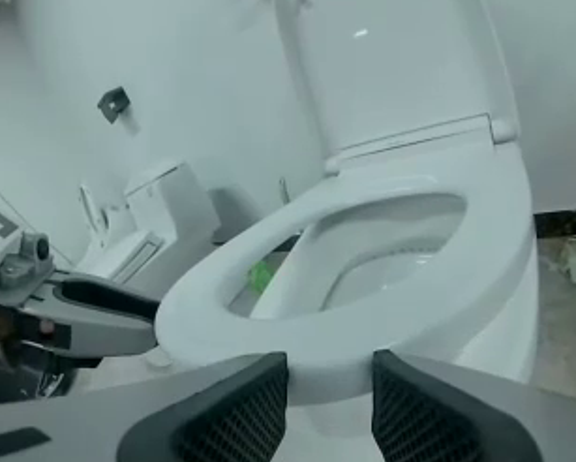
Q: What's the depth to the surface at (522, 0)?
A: around 37.6 centimetres
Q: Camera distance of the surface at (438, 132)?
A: around 42.9 centimetres
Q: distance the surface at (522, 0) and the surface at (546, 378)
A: around 82.1 centimetres
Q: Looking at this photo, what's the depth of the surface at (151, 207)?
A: around 109.8 centimetres
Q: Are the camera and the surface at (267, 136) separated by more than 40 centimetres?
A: yes
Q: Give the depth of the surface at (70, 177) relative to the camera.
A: around 196.9 centimetres
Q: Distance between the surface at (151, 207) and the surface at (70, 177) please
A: around 148.6 centimetres
